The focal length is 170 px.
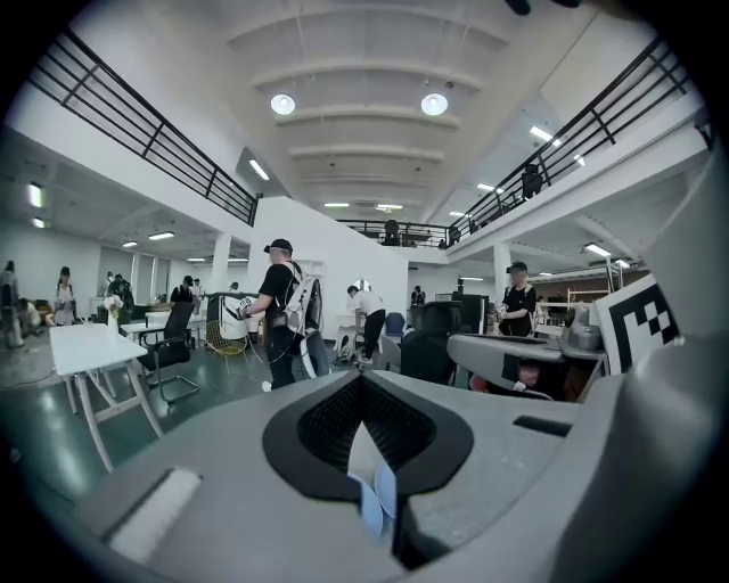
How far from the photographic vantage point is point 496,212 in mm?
3060

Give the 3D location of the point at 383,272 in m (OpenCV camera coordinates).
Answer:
(0.499, -0.306, 3.851)

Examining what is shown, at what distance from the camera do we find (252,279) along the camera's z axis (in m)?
3.709

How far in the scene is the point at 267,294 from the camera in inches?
51.92

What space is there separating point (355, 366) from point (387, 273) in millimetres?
2124

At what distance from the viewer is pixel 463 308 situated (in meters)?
1.544

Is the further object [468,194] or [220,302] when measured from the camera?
[468,194]

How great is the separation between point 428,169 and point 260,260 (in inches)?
242.67

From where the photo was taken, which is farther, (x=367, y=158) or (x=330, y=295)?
(x=367, y=158)

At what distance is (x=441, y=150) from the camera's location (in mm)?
4510

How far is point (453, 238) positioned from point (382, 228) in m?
2.413

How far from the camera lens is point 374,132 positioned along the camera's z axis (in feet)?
13.517

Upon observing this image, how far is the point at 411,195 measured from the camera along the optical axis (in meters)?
6.675

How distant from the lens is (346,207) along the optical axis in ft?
24.950

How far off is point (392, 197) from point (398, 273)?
475.7cm

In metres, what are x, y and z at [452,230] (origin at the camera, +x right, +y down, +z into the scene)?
(3.028, -1.844, 5.151)

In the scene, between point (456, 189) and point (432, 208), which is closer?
point (456, 189)
